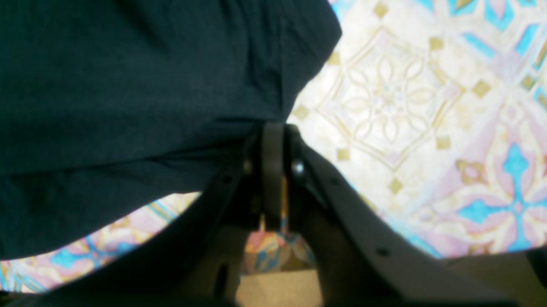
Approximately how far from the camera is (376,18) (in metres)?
0.130

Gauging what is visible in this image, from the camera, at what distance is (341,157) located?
138 millimetres

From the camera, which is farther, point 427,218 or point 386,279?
point 427,218

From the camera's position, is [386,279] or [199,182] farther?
[199,182]

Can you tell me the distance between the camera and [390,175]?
0.450ft

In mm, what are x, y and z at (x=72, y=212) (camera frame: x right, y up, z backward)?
(-105, -31, -132)

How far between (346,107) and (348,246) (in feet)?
0.296

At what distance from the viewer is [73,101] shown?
12.5cm

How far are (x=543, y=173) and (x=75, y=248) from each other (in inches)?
10.66

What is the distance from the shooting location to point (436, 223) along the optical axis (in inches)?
5.39

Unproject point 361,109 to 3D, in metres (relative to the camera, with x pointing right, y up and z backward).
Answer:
(0.047, 0.024, -0.135)

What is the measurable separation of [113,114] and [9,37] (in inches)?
2.56

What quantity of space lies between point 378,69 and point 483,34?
0.056 metres

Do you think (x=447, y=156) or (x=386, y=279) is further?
(x=447, y=156)

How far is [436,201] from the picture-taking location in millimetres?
136

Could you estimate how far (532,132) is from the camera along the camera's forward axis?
0.129 meters

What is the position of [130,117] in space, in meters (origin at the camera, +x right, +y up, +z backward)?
(-0.069, 0.018, -0.124)

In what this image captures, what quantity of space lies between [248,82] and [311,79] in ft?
0.112

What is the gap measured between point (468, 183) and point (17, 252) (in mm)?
248

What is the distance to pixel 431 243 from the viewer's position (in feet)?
0.452

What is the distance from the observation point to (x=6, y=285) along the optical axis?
0.163 meters
